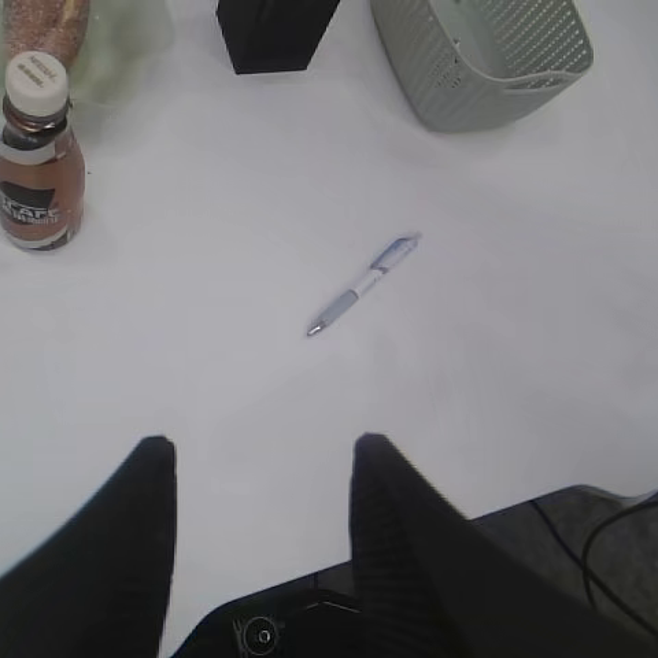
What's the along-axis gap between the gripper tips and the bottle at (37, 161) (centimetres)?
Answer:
about 30.7 cm
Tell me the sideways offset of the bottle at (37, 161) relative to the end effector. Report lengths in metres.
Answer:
0.133 m to the left
